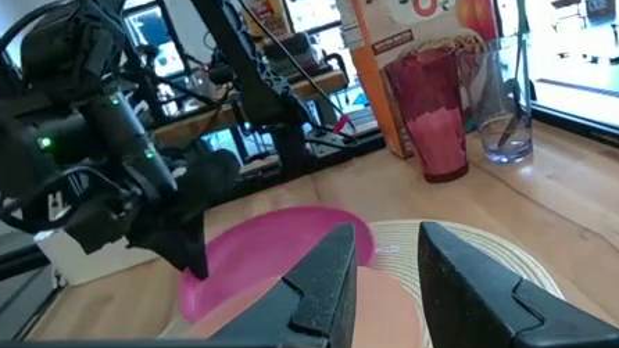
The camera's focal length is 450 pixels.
Out of the surface at x=97, y=60 and the surface at x=56, y=233, which is closer in? Answer: the surface at x=97, y=60
The surface at x=360, y=153 is further than the surface at x=539, y=135 by how much in cm? Answer: 17.6 cm
Out of the surface at x=279, y=112 and the surface at x=550, y=171, which is closer in? Answer: the surface at x=550, y=171
i need the depth for the surface at x=143, y=200
(Unit: cm) Answer: 42.1 cm
Say how far the surface at x=539, y=135 is from the surface at x=97, y=60. (Unit: cm) Answer: 54.4 cm
